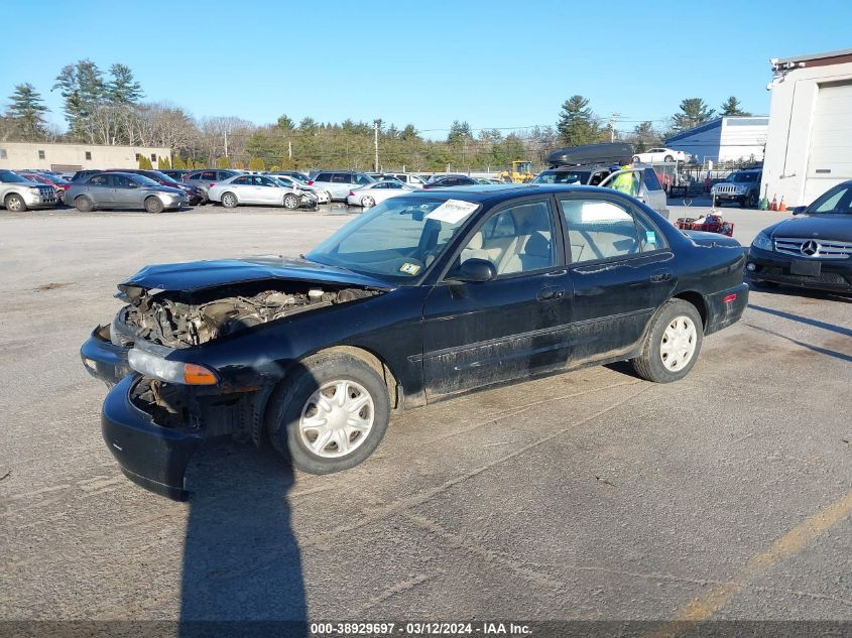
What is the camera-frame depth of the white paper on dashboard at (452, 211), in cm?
455.9
